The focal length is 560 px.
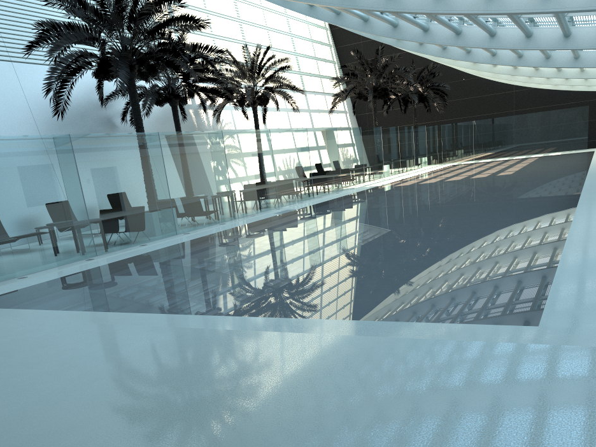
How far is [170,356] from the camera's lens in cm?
502

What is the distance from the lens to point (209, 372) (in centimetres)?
447

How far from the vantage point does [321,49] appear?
42679 millimetres

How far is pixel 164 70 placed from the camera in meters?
22.3

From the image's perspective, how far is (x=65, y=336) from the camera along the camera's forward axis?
242 inches

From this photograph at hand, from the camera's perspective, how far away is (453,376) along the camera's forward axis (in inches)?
151

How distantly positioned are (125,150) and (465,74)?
1277 inches

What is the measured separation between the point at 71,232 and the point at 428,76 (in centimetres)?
3212

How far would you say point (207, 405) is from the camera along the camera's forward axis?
150 inches

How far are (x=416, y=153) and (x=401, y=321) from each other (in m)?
31.1

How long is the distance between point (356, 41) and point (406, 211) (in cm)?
3220

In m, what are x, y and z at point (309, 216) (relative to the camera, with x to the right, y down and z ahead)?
(0.33, -0.19, 16.60)

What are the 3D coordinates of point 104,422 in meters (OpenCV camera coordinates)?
(-1.37, 1.38, 3.73)

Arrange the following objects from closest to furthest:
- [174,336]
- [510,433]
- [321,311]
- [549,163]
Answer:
[510,433], [174,336], [321,311], [549,163]

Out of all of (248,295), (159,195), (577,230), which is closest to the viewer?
(248,295)

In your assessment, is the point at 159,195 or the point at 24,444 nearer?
the point at 24,444

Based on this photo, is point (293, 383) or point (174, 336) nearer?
point (293, 383)

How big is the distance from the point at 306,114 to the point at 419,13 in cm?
2636

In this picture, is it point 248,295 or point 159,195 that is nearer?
point 248,295

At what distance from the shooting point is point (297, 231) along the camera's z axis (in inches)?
527

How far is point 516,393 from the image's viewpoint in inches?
136

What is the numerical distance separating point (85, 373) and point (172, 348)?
827mm

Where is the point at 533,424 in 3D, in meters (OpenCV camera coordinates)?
(1.36, 1.14, 3.03)
